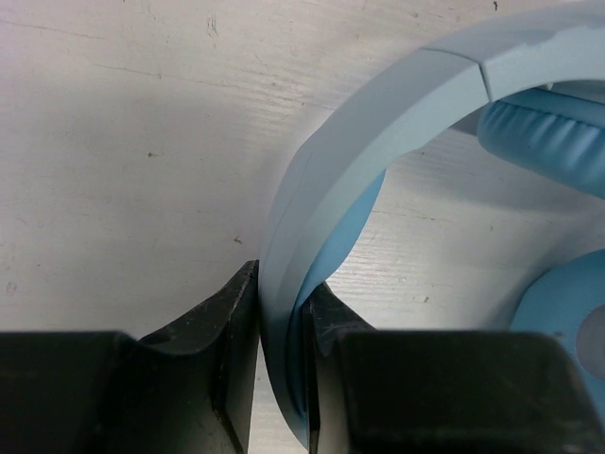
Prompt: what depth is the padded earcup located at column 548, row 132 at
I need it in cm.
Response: Roughly 11 cm.

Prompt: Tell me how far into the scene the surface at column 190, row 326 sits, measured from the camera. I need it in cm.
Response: Roughly 8 cm.

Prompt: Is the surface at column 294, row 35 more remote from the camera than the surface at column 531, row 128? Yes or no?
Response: Yes.

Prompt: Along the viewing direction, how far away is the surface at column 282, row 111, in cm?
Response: Roughly 15 cm.

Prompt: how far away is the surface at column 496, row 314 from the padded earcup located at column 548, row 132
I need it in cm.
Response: Roughly 11 cm.

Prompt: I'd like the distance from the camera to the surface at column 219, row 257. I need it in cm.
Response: Roughly 16 cm.

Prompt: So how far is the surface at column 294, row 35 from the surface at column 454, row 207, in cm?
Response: Roughly 10 cm.

